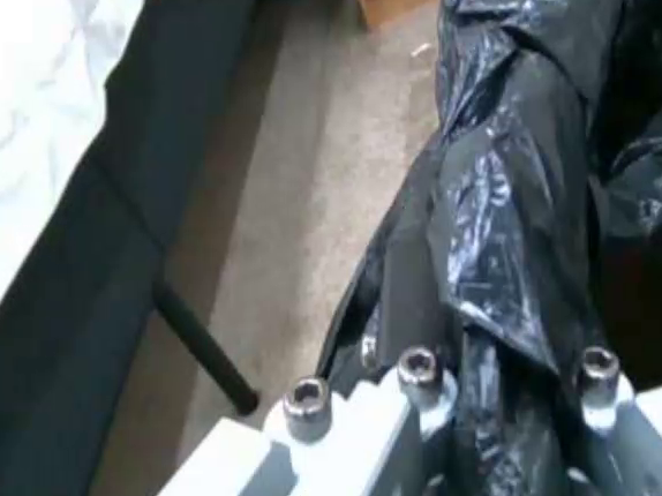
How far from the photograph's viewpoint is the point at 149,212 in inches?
22.27

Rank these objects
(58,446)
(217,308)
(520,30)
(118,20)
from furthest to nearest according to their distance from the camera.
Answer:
(217,308) > (118,20) > (58,446) > (520,30)

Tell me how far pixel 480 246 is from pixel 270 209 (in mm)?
819

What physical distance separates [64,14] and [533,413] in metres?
0.426

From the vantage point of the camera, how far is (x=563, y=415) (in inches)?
3.53

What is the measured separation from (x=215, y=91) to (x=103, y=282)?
283 millimetres

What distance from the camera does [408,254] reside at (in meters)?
0.114

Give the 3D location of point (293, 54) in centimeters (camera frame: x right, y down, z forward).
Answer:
(-7.4, -29.8, 117.6)

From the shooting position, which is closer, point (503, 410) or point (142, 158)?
point (503, 410)

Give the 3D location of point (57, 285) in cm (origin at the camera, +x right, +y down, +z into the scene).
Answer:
(-20.1, 2.1, 45.3)

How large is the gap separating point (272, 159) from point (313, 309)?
1.017 ft

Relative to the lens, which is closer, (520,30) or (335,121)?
(520,30)

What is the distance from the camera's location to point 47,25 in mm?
407

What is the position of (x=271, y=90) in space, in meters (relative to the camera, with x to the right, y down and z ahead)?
(-0.113, -0.232, 1.127)

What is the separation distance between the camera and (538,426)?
0.088m

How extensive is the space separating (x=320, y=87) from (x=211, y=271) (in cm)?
33.9

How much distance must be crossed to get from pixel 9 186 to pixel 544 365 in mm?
365

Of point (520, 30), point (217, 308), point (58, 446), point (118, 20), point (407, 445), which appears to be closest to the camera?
point (407, 445)

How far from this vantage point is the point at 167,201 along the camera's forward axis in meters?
0.598

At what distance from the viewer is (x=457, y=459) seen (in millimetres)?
89

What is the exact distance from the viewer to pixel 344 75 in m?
1.033

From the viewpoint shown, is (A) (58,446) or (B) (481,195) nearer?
(B) (481,195)

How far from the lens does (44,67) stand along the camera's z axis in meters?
0.402
